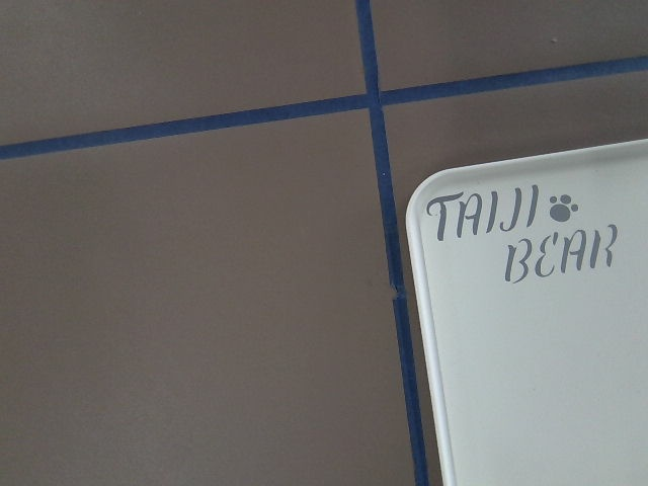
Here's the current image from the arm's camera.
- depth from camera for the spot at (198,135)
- Looks like 33.3 cm.
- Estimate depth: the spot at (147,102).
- Roughly 33.2 cm.
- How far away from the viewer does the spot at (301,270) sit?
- Depth: 33.8 cm.
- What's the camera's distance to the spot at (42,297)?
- I'd estimate 34.4 cm.
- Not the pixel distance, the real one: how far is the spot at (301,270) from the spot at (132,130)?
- Roughly 15.6 cm in a straight line.
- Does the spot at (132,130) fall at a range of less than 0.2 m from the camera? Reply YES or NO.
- NO.
